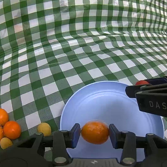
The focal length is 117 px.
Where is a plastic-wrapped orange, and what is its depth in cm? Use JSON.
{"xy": [95, 134], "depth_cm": 12.7}
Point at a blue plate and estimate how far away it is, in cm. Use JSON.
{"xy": [98, 103], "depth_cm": 24.3}
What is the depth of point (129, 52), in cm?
38.6
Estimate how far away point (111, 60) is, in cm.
34.0
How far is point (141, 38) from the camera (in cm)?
48.9
